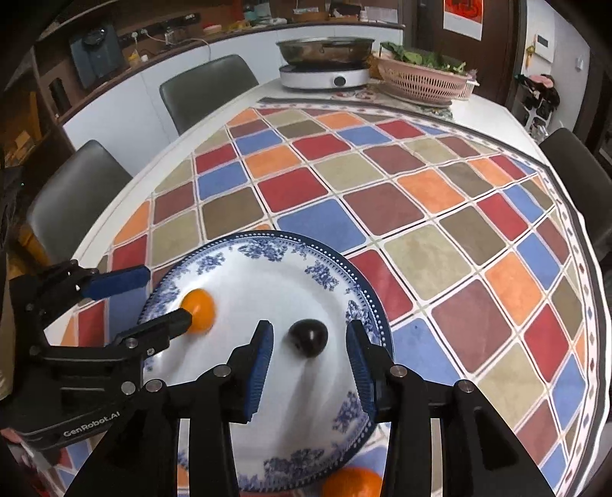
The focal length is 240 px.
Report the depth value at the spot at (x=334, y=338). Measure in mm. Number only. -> 165
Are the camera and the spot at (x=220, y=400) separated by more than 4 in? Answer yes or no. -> No
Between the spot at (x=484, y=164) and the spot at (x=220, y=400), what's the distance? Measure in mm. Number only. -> 434
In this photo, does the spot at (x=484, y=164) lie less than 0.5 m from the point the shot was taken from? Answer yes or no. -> Yes
